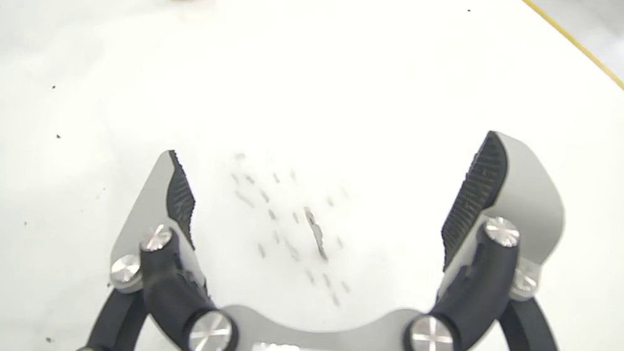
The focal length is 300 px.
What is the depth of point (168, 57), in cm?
26.0
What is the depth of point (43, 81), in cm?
23.3
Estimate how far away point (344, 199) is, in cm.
21.5
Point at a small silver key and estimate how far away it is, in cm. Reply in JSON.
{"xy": [317, 235], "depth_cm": 20.0}
